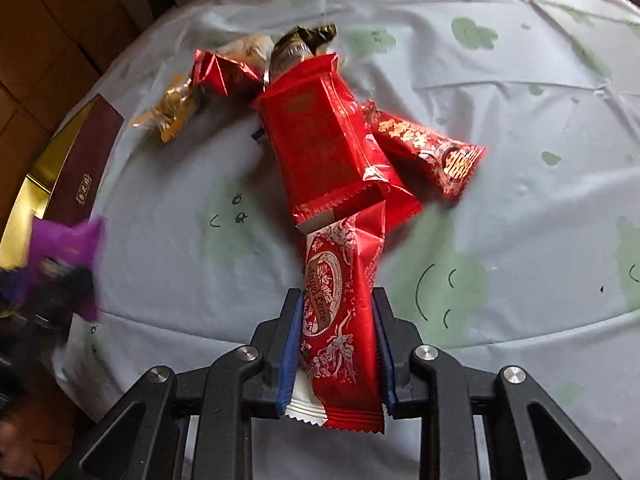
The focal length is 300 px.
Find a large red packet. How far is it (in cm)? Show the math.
Location: (335, 169)
Edge pixels: (283, 181), (371, 132)
Apparent size = sqrt((371 - 283)^2 + (181 - 132)^2) = 101 px
Real size: about 5.2 cm
Depth = focal length * real size / apparent size = 300 * 5.2 / 101 = 15.4 cm
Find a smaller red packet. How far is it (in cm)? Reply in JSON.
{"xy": [447, 161], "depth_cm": 13.8}
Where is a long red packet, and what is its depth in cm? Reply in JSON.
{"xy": [337, 391], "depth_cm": 8.6}
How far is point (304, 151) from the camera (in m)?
0.145
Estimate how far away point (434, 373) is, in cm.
6.9
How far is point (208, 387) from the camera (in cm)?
6.2
